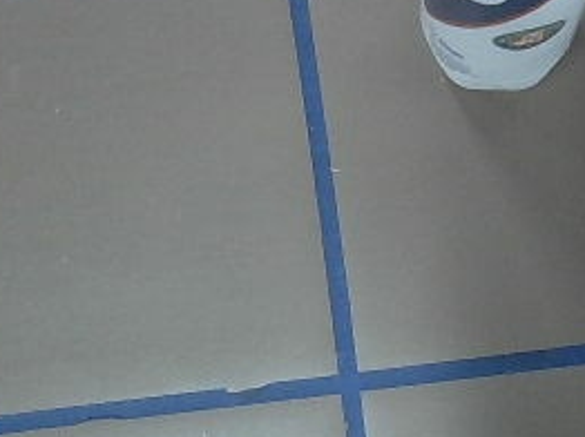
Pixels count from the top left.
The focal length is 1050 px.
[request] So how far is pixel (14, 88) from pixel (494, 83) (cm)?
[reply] Close to 25.5 cm.
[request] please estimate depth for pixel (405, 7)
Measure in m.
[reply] It's roughly 0.540 m from the lens.
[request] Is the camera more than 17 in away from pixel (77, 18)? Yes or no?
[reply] Yes.
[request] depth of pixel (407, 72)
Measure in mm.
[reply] It's roughly 537 mm from the lens.
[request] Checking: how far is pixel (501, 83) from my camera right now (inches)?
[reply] 19.7 in.
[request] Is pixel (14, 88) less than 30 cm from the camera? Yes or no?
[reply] No.
